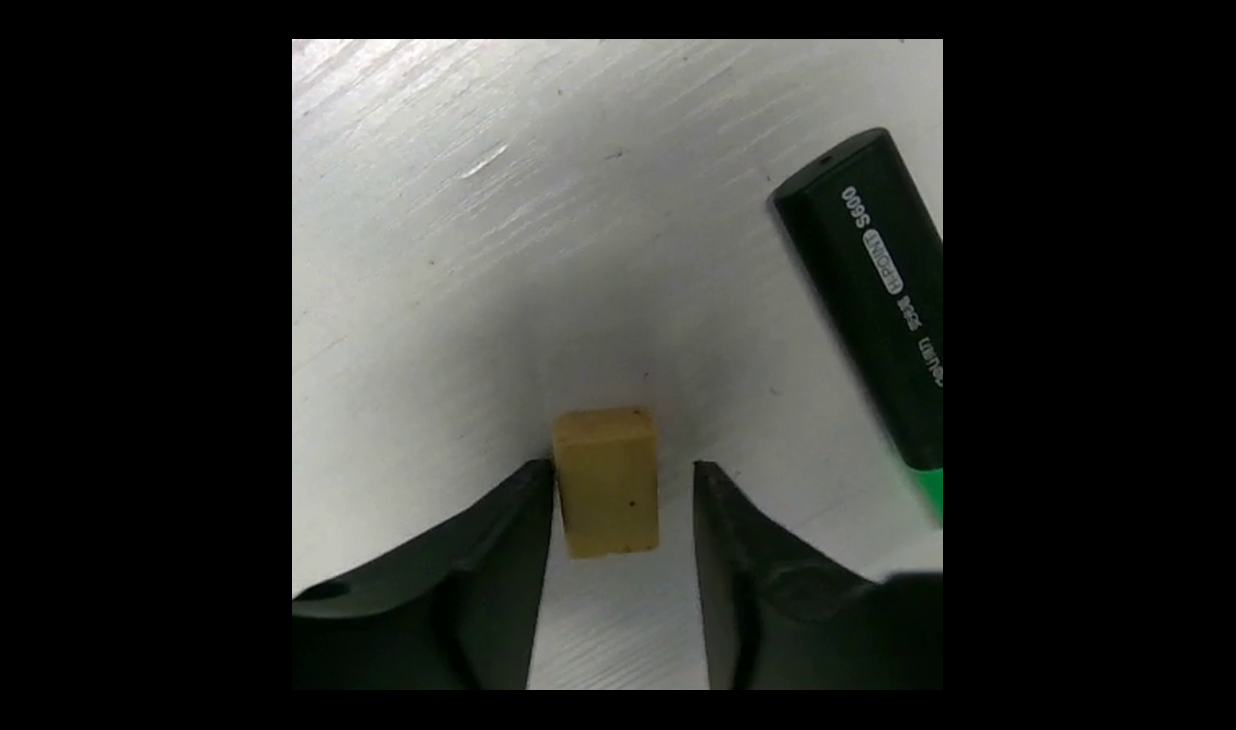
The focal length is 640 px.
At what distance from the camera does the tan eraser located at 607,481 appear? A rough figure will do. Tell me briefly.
Depth: 5 inches.
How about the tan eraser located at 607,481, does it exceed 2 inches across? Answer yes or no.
no
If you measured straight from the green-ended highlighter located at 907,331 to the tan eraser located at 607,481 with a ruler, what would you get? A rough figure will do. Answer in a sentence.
The distance is about 3 inches.
